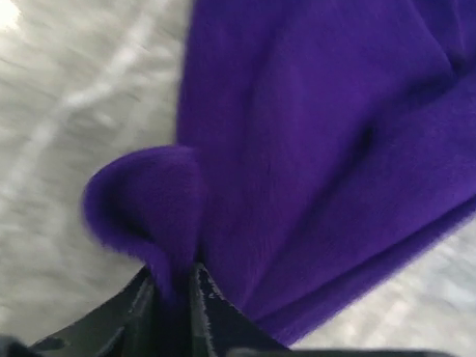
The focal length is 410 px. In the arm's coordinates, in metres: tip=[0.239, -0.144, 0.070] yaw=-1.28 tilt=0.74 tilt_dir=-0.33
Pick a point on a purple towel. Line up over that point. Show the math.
Purple towel: pixel (351, 120)
Going straight down, the gripper lands at: (148, 246)
Gap right in the picture ≈ 0.132 m
Gap up in the picture ≈ 0.048 m
Picture right, in the arm's axes = (cos(yaw), sin(yaw)) = (cos(-1.28), sin(-1.28)) = (0.287, -0.958)
Picture up, in the arm's axes = (-sin(yaw), cos(yaw)) = (0.958, 0.287)
Move = gap right × picture right + gap up × picture up = 0.132 × (0.287, -0.958) + 0.048 × (0.958, 0.287) = (0.084, -0.113) m
New position = tip + move = (0.239, -0.144) + (0.084, -0.113) = (0.323, -0.257) m
Length of the move = √(0.084² + (-0.113)²) = 0.141 m
Lined up before moving (within 0.02 m)? 0.141 ≥ 0.02, so no
